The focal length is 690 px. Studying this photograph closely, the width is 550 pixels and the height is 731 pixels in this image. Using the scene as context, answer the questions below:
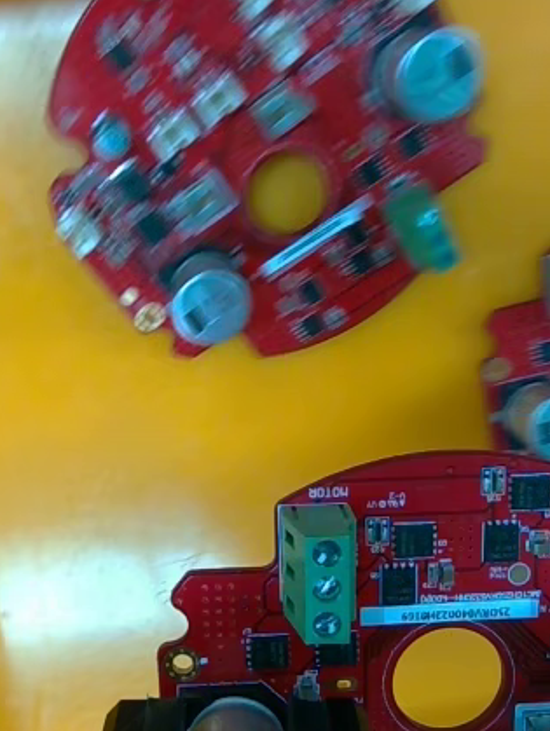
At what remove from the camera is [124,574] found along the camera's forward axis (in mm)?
191

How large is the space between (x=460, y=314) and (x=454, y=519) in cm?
7.4

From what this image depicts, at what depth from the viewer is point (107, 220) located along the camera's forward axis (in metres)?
0.147

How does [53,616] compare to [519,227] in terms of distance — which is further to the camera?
[53,616]

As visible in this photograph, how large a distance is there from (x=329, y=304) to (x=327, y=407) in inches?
1.13

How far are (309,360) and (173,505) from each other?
55 millimetres

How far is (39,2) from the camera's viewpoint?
141 mm

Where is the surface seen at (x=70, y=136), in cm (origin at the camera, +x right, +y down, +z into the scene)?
(-4.2, -4.7, 14.0)

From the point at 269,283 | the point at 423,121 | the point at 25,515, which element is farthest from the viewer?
the point at 25,515

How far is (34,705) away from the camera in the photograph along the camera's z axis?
0.205 m

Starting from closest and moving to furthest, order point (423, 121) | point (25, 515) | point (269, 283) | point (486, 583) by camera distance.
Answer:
point (486, 583) < point (423, 121) < point (269, 283) < point (25, 515)

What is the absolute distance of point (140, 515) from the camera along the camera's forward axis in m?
0.185

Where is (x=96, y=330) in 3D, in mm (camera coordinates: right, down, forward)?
(-44, -8, 166)

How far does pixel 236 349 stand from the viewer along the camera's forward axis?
171 millimetres

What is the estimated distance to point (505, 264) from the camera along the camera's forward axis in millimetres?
171

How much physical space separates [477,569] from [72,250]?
10.2cm

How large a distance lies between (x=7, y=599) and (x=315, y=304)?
12.2cm

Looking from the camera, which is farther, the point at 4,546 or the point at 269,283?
the point at 4,546

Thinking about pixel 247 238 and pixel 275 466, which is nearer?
pixel 247 238

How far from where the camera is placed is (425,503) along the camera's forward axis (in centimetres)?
11.2

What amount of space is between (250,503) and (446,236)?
0.284 ft

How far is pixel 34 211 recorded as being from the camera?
0.508ft

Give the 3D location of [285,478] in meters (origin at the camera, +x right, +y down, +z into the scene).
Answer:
(0.003, 0.031, 0.186)
